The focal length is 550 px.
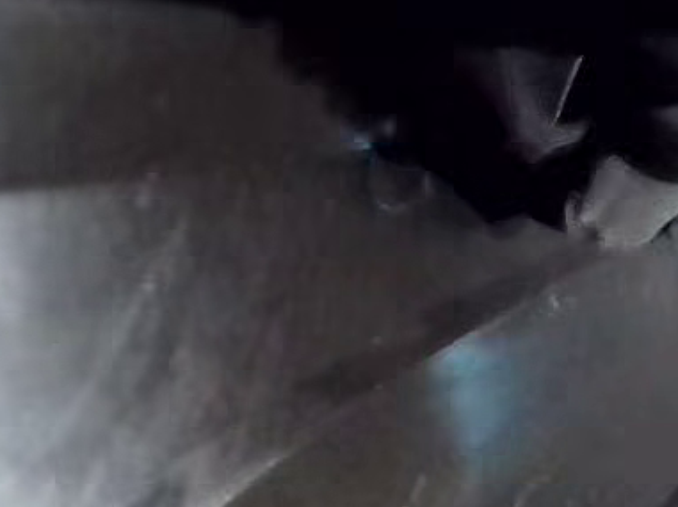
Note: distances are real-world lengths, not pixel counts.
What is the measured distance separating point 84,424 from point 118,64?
0.143 ft

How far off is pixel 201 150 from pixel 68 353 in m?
0.030

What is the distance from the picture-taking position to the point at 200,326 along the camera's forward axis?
7.9 cm

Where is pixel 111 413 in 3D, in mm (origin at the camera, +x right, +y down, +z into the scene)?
(-27, 19, 72)

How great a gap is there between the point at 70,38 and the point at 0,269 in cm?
2.8

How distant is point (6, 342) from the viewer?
6.7cm

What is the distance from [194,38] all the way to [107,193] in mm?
24

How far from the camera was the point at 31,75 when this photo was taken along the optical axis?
0.069 m

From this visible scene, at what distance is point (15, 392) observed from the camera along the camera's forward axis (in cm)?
6.7

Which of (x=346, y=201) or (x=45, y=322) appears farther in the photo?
(x=346, y=201)

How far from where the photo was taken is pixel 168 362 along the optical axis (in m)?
0.076

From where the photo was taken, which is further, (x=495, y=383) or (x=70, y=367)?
(x=495, y=383)

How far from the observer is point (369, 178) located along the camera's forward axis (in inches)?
3.86

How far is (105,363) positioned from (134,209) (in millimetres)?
19

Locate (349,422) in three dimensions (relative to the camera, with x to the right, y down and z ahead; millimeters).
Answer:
(2, 28, 93)

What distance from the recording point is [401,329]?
0.328 feet

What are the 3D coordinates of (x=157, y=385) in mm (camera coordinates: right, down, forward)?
(-23, 17, 75)

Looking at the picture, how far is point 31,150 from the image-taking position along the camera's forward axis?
0.069 m

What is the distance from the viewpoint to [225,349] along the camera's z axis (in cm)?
8.0

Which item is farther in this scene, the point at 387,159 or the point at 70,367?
the point at 387,159
